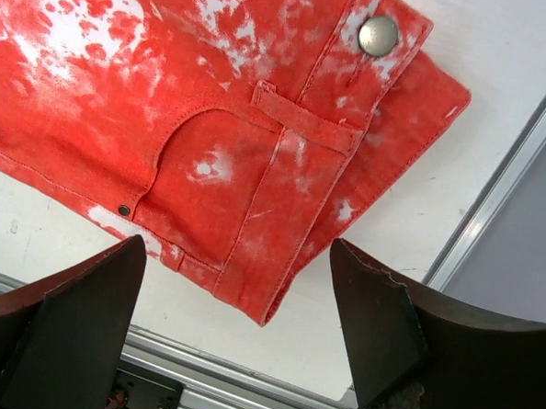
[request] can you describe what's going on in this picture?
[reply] a red piece of clothing with white blotches is lying on a white surface, with a waistband, a belt loop and a pocket showing. two dark gripper fingers come in from the bottom, and there are metal rails along the edges of the surface.
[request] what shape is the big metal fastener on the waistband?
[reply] it's round.
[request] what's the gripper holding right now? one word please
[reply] nothing
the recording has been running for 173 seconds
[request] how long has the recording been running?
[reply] it's been running for 173 seconds.
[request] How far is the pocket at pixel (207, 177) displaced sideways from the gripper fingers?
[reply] left: 0.9in
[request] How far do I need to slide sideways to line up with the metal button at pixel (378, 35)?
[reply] right: 2.5in
